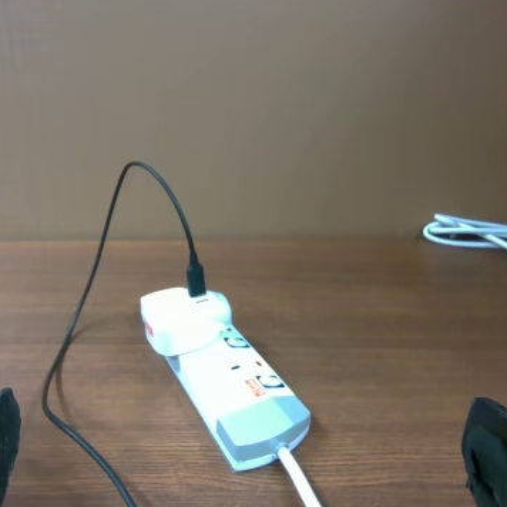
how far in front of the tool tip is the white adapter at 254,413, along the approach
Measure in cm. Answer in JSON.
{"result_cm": 17.0}
